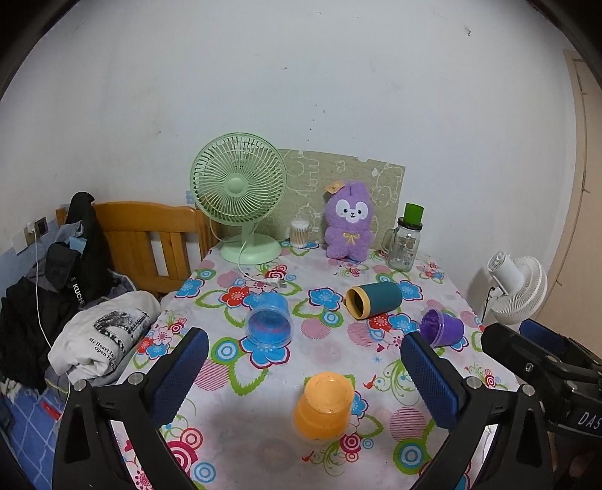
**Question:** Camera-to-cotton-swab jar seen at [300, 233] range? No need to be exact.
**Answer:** 675 mm

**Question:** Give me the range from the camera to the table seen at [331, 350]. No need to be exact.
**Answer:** 359 mm

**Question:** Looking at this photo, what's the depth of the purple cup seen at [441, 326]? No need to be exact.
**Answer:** 327 mm

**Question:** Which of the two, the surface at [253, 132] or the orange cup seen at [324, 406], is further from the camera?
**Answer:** The surface at [253, 132]

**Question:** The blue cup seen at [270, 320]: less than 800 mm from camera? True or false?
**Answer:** True

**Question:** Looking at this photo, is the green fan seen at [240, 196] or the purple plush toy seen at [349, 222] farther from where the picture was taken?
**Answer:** The purple plush toy

